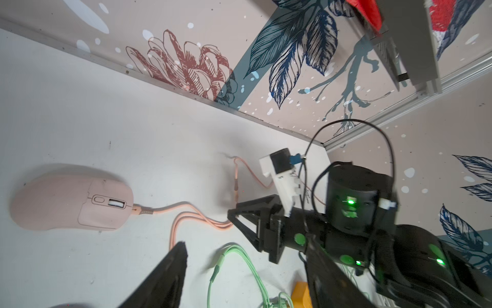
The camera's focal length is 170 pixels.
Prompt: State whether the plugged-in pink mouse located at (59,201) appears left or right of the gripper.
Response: Left.

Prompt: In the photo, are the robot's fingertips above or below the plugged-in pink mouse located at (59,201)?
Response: Below.

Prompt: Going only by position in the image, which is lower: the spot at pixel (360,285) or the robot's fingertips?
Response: The spot at pixel (360,285).

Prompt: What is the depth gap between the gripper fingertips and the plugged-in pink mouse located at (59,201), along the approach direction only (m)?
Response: 0.082 metres.

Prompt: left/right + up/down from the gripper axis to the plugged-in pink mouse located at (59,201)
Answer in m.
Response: Left: 0.202 metres / down: 0.043 metres.

